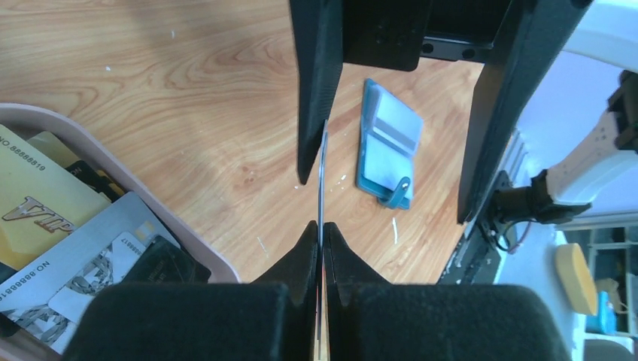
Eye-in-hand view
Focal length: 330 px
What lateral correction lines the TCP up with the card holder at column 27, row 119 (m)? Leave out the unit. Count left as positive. 0.165
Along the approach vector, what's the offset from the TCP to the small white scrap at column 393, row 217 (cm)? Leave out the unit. 16.1
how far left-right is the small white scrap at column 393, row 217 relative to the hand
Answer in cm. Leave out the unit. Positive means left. -8.7
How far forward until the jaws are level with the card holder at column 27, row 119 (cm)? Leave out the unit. 5.6
